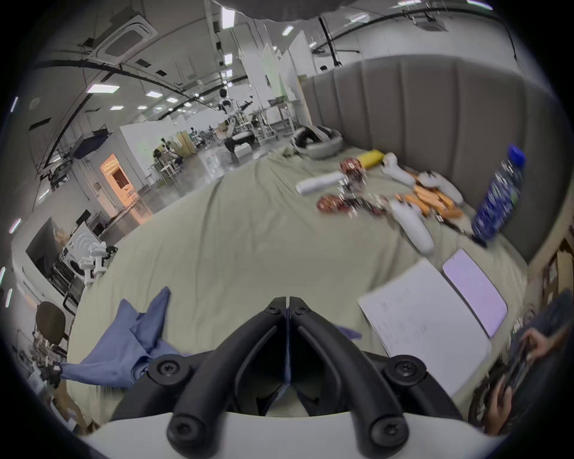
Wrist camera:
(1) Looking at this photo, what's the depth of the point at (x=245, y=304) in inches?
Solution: 11.2 in
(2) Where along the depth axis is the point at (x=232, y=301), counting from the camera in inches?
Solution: 11.6 in
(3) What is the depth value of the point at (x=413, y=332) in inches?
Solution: 6.5 in
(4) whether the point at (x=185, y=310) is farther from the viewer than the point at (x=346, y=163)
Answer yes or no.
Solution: No
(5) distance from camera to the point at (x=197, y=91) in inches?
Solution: 185.7 in
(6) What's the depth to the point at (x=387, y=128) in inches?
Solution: 16.0 in
